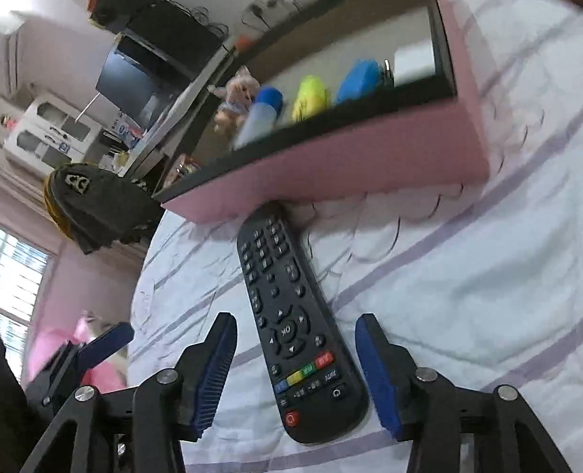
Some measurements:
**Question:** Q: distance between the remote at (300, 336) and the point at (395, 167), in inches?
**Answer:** ~3.5 inches

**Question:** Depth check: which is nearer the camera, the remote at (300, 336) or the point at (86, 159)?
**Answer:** The remote at (300, 336) is closer to the camera.

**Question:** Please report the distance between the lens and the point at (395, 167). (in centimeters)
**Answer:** The camera is 12.6 centimeters from the point at (395, 167).

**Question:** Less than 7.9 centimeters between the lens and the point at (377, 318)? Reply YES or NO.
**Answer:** NO.

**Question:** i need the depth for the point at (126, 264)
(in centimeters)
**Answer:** Estimated at 229.6 centimeters.

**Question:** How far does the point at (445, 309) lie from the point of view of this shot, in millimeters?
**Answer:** About 96 millimeters.

